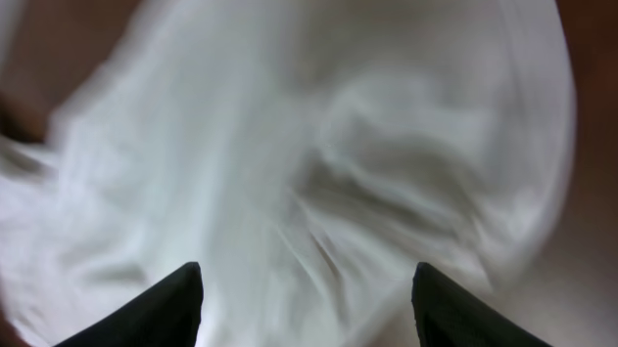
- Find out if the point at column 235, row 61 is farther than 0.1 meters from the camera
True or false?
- True.
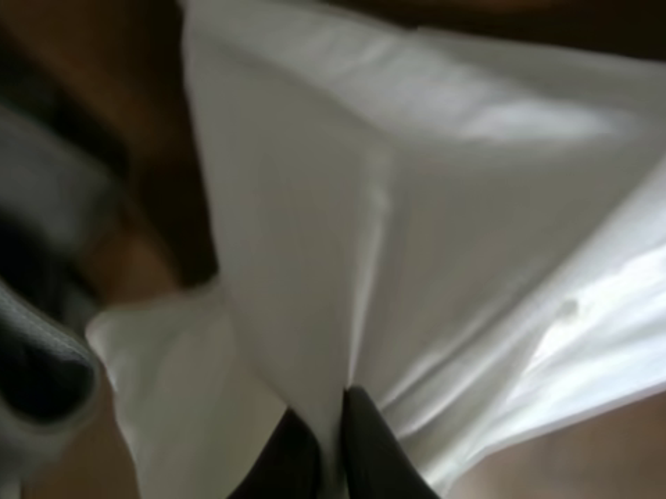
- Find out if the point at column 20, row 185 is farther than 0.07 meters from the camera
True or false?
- True.
